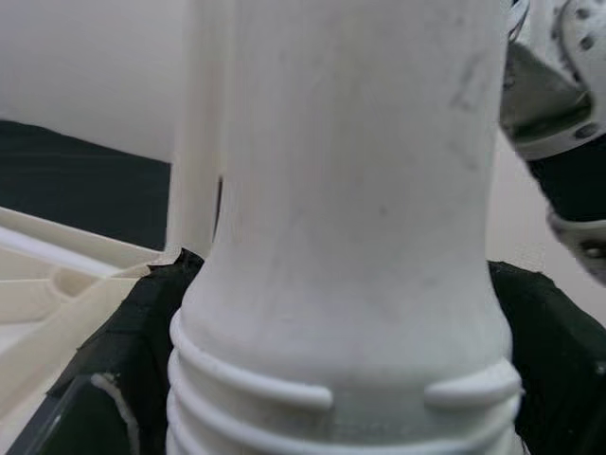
> Of pixel <510, 271> and pixel <240, 281>, which is a longer way from the camera?
Pixel <510, 271>, I'd say.
> Which one is closer up, pixel <78, 394> or pixel <175, 279>?
The closer one is pixel <78, 394>.
> Estimate depth: pixel <487, 96>.
That's 6.2 cm.
> In terms of distance to the camera, which is greater: pixel <64, 375> or pixel <589, 113>?
I think pixel <589, 113>.
> Distance between pixel <510, 271> and pixel <175, 279> please
It comes to 7.1 cm.
